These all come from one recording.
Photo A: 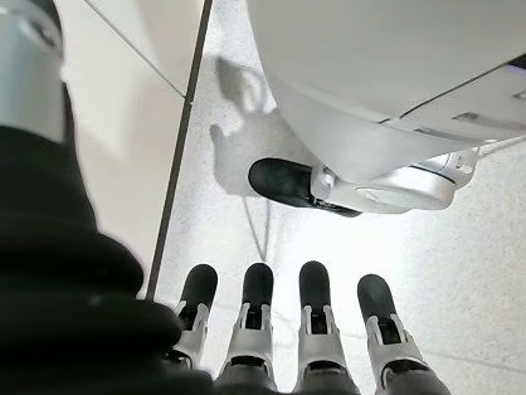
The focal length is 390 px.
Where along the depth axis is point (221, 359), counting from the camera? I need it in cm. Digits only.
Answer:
59.7
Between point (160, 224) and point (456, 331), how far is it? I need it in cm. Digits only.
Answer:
45.9
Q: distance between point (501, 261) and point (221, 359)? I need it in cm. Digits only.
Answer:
44.3
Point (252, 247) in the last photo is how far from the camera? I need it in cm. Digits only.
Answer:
60.8
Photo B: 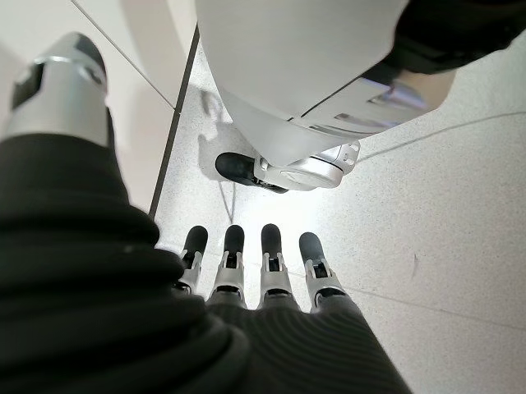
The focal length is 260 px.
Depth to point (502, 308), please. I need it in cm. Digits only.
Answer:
62.5
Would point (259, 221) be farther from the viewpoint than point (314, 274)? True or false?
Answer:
True.
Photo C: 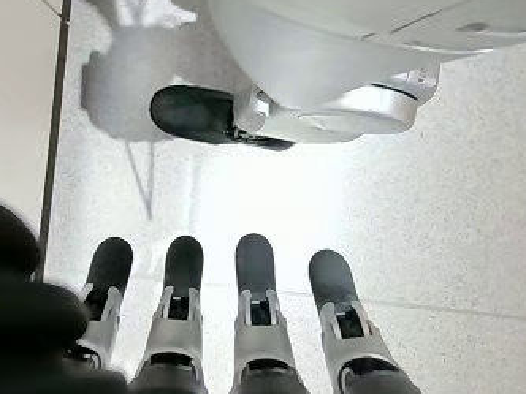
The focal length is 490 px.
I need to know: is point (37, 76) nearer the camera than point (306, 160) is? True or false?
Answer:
True.
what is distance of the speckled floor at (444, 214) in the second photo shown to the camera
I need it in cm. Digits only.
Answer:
62.9
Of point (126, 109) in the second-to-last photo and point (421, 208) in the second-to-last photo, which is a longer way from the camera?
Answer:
point (421, 208) in the second-to-last photo
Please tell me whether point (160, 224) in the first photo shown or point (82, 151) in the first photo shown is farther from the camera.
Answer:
point (160, 224) in the first photo shown
